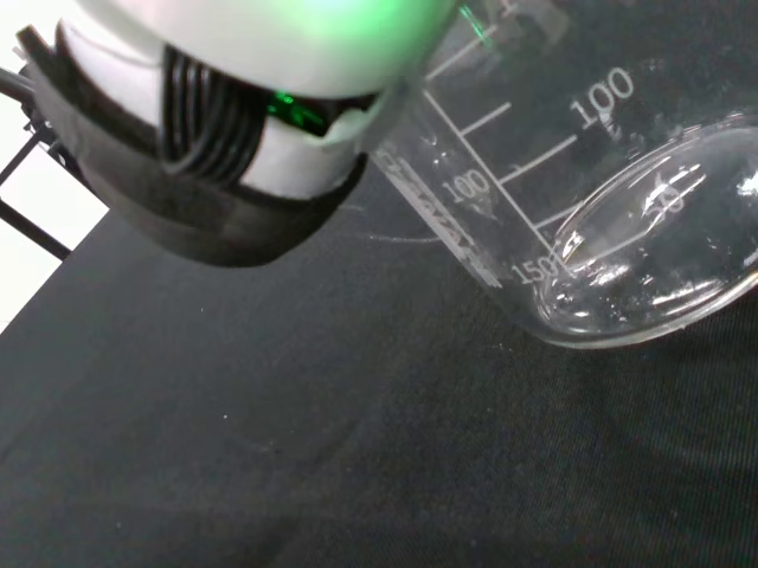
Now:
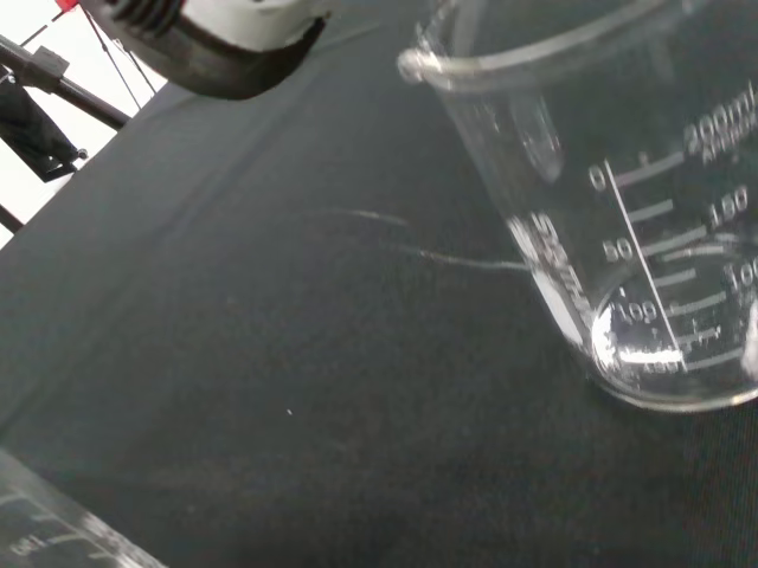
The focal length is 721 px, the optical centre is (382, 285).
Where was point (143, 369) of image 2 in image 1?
[116, 389]
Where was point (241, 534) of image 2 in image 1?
[156, 549]
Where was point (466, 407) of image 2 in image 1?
[381, 392]
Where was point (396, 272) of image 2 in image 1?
[345, 261]
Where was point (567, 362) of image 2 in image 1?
[485, 330]
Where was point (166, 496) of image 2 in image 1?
[104, 514]
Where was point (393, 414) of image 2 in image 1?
[314, 408]
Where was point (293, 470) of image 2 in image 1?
[214, 477]
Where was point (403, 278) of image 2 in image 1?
[349, 266]
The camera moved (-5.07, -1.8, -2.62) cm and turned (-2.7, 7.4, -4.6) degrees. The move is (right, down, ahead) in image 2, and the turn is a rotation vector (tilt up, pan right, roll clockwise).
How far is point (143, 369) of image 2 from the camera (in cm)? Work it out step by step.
Match in image 1: (116, 389)
Lens distortion: small
With the camera's turn undone = (116, 389) rotated by (2.7, -7.4, 4.6) degrees = (-1, 333)
Parallax in x = -1 - 143 = -144 px
Pixels from centre = -1 - 382 = -383 px
Depth = (focal length * move right - pixels from centre * move ahead) / parallax = (721 * (-5.07) - (-383) * (-2.62)) / (-144) = (-3655.47 - 1003.46) / (-144) = -4658.93 / (-144) = 32.4 cm
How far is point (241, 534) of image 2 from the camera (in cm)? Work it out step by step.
Match in image 1: (156, 549)
Lens distortion: small
With the camera's turn undone = (156, 549) rotated by (2.7, -7.4, 4.6) degrees = (33, 500)
Parallax in x = 33 - 241 = -208 px
Pixels from centre = 33 - 382 = -349 px
Depth = (focal length * move right - pixels from centre * move ahead) / parallax = (721 * (-5.07) - (-349) * (-2.62)) / (-208) = (-3655.47 - 914.38) / (-208) = -4569.85 / (-208) = 22.0 cm
